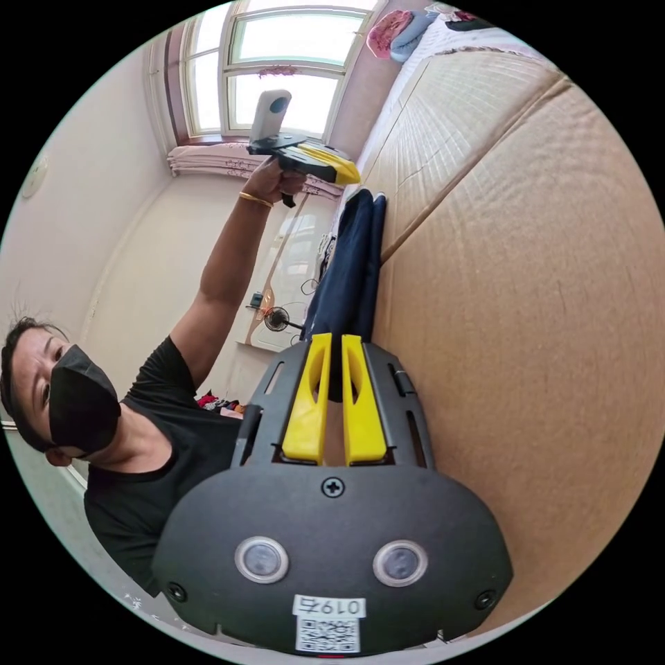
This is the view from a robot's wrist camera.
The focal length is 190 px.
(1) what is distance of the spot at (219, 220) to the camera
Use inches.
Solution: 65.3in
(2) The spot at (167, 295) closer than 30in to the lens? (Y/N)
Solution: N
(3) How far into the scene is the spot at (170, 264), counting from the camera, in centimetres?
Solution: 147.1cm
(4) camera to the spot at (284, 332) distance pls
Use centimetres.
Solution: 147.0cm
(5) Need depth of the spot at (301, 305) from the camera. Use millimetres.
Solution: 1572mm
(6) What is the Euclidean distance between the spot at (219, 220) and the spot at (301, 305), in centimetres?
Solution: 138.7cm
